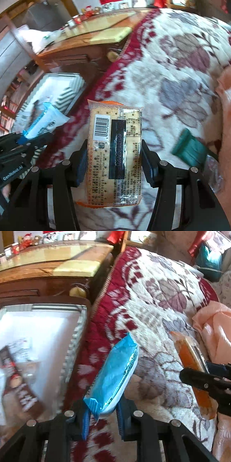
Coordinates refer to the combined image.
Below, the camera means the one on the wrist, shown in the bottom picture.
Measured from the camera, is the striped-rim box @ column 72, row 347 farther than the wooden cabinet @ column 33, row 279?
no
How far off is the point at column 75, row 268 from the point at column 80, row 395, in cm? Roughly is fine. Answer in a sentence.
From the point at column 80, row 395 to the point at column 75, row 268 it is 46 centimetres.
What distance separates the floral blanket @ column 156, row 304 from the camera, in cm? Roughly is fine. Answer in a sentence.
The floral blanket @ column 156, row 304 is at a depth of 40 centimetres.
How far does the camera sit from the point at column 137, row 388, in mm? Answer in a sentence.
The distance between the lens and the point at column 137, row 388 is 189 millimetres.
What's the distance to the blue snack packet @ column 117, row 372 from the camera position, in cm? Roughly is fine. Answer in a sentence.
Measured from the camera, the blue snack packet @ column 117, row 372 is 9 centimetres away.
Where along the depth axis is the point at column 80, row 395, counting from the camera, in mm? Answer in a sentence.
Measured from the camera, the point at column 80, row 395 is 182 millimetres away.
